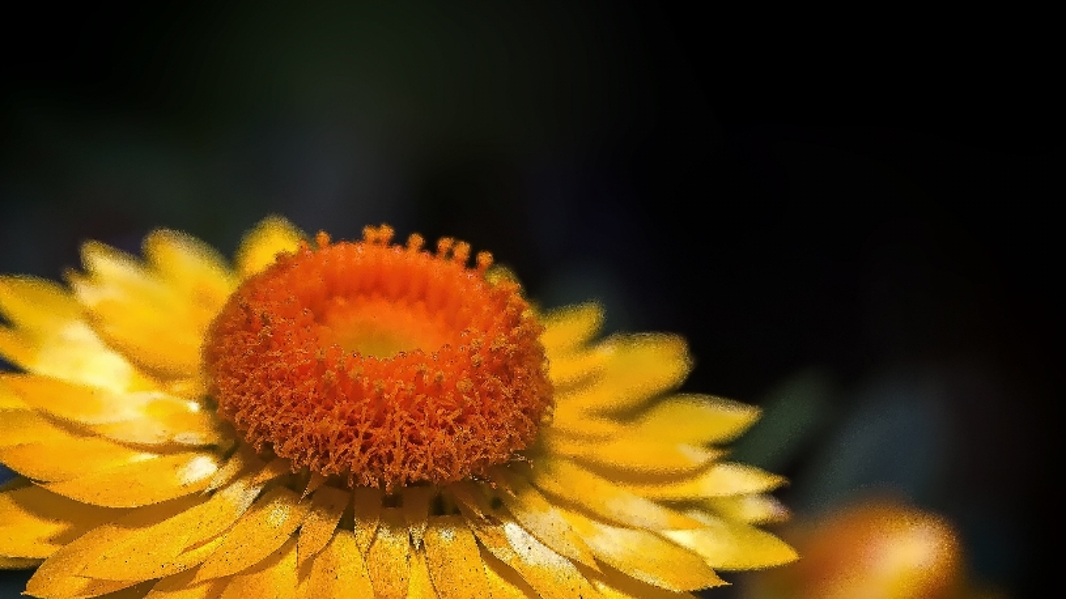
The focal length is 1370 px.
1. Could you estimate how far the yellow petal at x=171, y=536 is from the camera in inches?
3.1in
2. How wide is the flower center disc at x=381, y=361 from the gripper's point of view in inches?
0.8in
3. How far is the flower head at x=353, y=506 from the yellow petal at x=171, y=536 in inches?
0.4in
